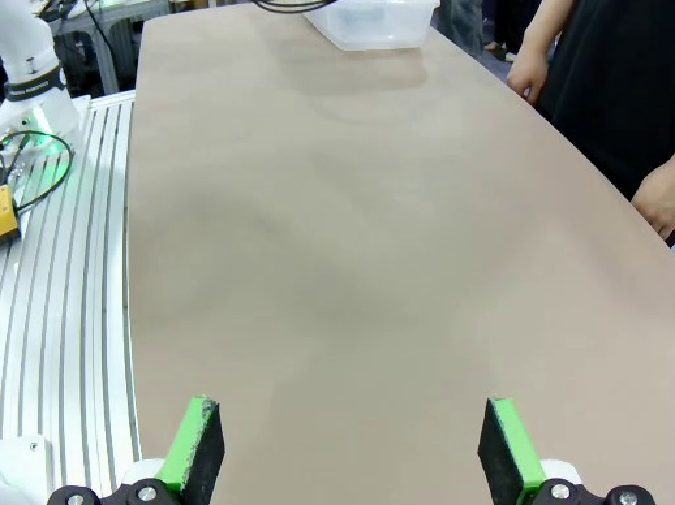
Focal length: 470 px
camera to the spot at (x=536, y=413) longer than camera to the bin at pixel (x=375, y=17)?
no
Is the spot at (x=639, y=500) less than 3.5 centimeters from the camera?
no
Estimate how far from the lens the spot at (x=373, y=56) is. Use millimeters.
about 782 millimeters
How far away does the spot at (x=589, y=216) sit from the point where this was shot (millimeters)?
about 508 millimeters
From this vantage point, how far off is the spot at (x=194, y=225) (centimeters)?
about 46.6 centimeters
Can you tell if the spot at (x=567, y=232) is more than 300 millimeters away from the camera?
yes
